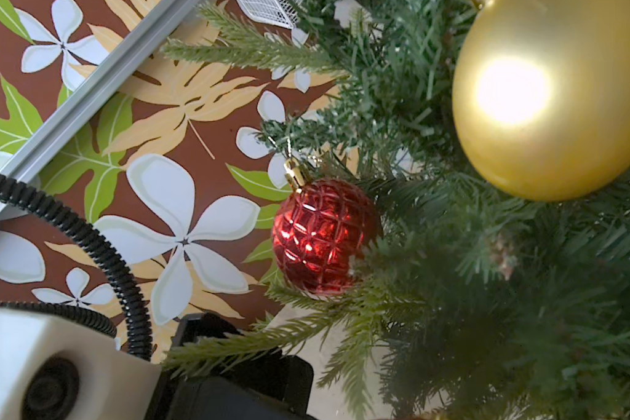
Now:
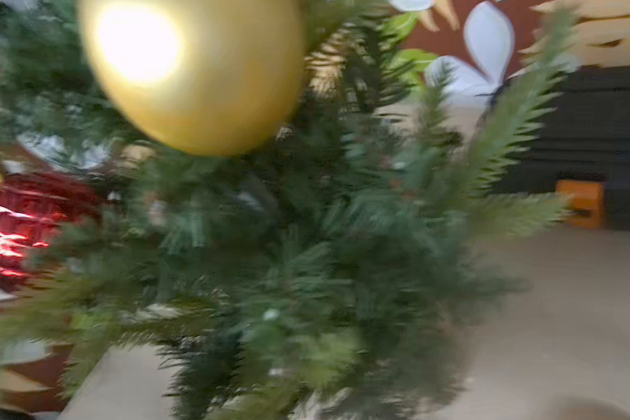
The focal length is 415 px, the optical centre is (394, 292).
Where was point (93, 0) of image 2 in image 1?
[478, 53]
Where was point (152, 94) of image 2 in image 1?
[510, 144]
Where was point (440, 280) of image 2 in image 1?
out of view
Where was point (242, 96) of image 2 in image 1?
[597, 152]
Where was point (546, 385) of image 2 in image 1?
out of view
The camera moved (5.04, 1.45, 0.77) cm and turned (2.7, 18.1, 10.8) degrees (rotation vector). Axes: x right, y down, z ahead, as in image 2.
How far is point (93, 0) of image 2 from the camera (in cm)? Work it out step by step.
Match in image 1: (478, 53)
Lens distortion: small, but non-square pixels can throw off triangulation
Depth ≈ 10.2 cm
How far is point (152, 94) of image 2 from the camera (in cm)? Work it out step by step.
Match in image 1: (510, 144)
Lens distortion: small, but non-square pixels can throw off triangulation
Depth ≈ 10.6 cm
